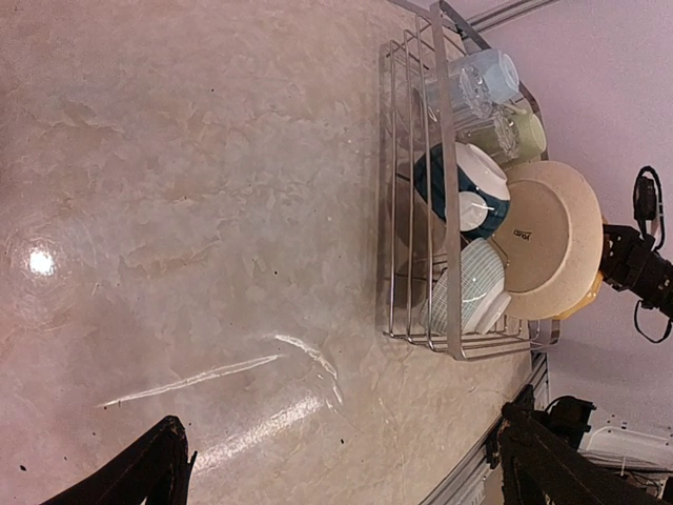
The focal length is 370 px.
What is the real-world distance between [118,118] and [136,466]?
0.826ft

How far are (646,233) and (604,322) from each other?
356mm

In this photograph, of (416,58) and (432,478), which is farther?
(416,58)

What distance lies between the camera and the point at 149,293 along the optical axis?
0.789ft

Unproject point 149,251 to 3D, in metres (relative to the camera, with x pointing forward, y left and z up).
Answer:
(0.244, 0.135, 0.001)

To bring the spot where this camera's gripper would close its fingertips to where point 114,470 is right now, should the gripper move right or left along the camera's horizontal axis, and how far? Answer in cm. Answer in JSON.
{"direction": "left", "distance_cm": 5.1}

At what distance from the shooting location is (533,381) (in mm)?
673

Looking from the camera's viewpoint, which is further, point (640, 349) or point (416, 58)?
point (640, 349)

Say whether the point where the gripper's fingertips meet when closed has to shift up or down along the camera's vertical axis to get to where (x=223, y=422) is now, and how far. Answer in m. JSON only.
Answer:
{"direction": "down", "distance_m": 0.082}

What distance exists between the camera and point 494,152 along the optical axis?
0.412m

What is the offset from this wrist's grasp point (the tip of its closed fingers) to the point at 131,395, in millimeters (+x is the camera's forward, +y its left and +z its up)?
(127, 146, -49)

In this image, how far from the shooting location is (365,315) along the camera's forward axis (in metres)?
0.375

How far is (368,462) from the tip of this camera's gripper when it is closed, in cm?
31.6

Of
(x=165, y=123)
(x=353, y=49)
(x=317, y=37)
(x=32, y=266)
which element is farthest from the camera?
(x=353, y=49)

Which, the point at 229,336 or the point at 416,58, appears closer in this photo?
the point at 229,336

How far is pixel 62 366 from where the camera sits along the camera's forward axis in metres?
0.192

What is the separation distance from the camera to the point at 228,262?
0.934 ft

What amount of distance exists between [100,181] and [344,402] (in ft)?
0.950

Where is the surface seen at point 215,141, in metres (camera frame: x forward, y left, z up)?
(0.285, 0.101, 0.092)

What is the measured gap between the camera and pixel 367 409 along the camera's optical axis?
0.363 meters

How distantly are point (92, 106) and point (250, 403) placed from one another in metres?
0.263

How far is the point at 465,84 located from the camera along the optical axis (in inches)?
14.20

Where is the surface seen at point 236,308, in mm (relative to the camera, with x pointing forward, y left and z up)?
(284, 80, -44)

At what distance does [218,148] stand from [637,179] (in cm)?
48.3

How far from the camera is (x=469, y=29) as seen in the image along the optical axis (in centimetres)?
39.9

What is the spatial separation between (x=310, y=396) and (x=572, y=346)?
2.077ft

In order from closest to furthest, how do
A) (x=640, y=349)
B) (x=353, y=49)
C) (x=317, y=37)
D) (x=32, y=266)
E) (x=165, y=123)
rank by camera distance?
(x=32, y=266) → (x=165, y=123) → (x=317, y=37) → (x=353, y=49) → (x=640, y=349)
